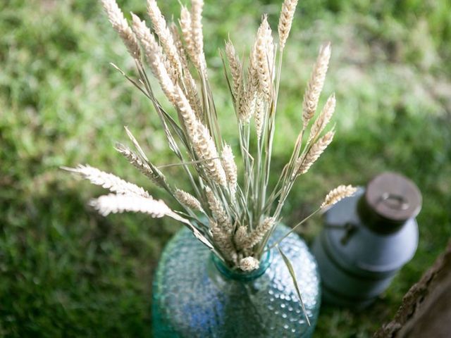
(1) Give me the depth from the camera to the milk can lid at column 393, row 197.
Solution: Approx. 1272 mm.
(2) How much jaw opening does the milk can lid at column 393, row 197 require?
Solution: Approx. 90 mm.
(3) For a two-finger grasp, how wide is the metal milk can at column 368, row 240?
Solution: Approx. 154 mm.
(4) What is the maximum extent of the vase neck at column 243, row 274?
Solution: Approx. 63 mm.
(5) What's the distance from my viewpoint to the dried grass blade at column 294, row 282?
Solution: Approx. 909 mm.
